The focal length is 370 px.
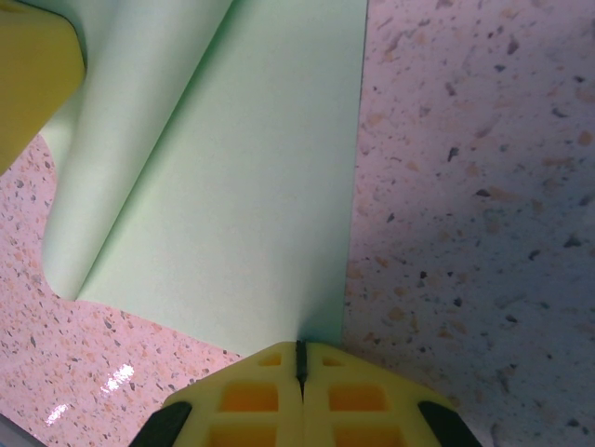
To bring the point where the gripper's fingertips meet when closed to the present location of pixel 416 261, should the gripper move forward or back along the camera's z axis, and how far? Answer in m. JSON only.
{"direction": "back", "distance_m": 0.018}

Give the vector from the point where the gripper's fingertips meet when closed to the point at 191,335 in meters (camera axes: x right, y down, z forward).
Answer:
(-0.034, -0.001, 0.018)

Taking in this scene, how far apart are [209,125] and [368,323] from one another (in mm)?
60

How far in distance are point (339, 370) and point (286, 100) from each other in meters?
0.058

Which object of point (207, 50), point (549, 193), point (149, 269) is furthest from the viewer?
point (149, 269)

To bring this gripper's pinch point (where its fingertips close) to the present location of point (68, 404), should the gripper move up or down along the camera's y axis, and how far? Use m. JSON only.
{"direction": "down", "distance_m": 0.044}

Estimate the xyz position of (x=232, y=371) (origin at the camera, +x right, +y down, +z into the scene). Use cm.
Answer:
(-1.4, 2.9, 7.4)

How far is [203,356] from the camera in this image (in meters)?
0.111

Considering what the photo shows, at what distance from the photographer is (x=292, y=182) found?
3.25 inches

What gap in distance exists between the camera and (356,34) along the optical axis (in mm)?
69

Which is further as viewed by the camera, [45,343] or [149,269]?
[45,343]

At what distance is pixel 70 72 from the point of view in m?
0.089

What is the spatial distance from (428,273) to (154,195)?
2.94 inches

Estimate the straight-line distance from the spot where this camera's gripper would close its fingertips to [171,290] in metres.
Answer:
0.046

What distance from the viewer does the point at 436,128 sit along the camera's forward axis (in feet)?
0.219

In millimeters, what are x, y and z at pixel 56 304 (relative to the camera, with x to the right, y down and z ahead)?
(-96, 31, 143)

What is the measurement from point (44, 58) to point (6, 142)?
0.021 metres

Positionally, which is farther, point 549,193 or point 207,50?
point 207,50

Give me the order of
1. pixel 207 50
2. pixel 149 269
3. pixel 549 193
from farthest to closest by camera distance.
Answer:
pixel 149 269 → pixel 207 50 → pixel 549 193

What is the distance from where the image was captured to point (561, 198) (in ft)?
0.200

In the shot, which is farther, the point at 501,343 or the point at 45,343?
the point at 45,343

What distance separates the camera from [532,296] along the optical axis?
67 mm

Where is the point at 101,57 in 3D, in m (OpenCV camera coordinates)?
(-0.046, -0.040, 0.084)

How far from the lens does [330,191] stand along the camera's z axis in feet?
0.259

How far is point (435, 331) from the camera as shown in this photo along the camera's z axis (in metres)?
0.077

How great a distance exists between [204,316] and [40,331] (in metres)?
0.098

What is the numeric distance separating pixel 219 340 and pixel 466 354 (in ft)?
0.216
